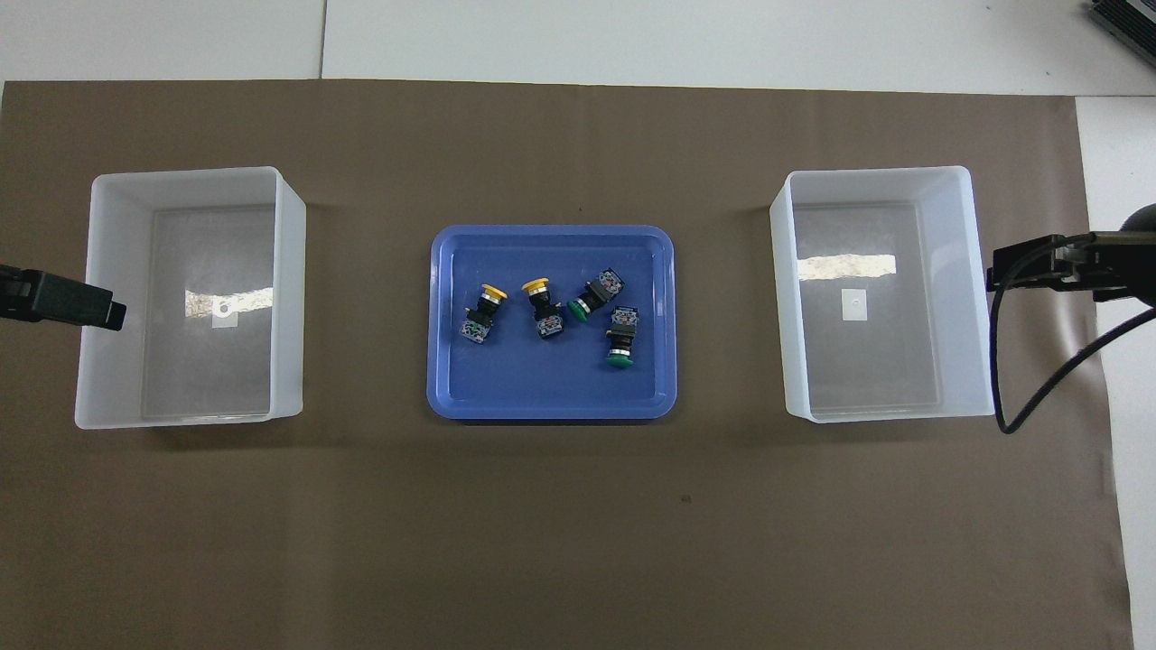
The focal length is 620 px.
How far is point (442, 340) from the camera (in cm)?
85.3
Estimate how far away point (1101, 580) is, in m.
0.844
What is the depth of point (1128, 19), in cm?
91.6
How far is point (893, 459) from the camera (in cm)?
85.5
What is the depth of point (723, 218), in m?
0.901
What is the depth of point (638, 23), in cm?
95.2
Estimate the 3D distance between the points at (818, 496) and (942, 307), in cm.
32.3
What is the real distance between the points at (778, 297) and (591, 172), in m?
0.325
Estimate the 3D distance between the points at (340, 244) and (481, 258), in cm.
20.4
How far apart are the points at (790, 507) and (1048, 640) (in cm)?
37.7
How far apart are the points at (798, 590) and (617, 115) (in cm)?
72.1
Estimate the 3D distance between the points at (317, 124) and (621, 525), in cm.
73.4
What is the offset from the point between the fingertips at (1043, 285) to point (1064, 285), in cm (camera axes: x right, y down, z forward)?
-3.7, 0.4, -7.0
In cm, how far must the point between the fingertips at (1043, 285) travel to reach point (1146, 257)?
14.1
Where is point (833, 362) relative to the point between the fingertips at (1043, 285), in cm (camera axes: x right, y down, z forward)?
-4.0, 8.7, 34.3
